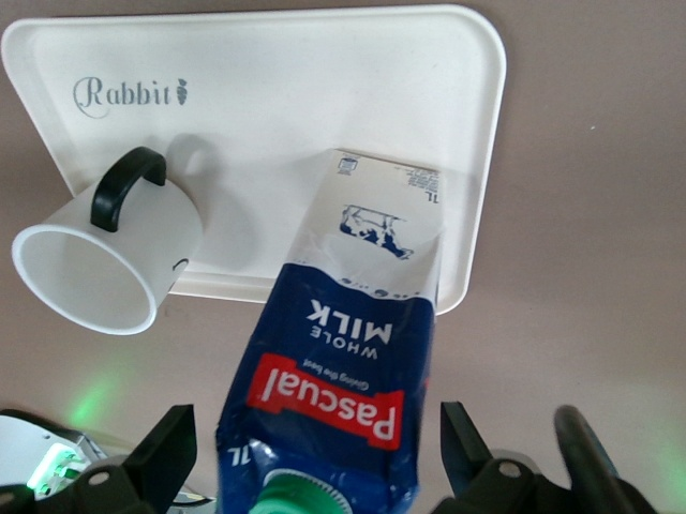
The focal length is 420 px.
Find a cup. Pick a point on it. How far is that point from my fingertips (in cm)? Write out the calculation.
Where the fingertips would meet: at (318, 409), depth ≈ 16.4 cm
Cup: at (103, 261), depth ≈ 29.6 cm
Forward = object depth − fingertip depth = 29.6 − 16.4 = 13.2 cm
Right of the fingertips ≈ -16.3 cm
Down from the fingertips ≈ -5.7 cm
Total distance = √(forward² + right² + down²) = √(13.2² + (-16.3)² + (-5.7)²) = 21.7 cm
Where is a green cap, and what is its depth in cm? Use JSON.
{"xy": [286, 493], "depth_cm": 13.1}
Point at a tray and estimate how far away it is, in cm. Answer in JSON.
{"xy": [247, 96], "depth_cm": 26.1}
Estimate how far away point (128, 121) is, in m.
0.286
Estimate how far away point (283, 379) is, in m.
0.150
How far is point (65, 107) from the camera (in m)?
0.288
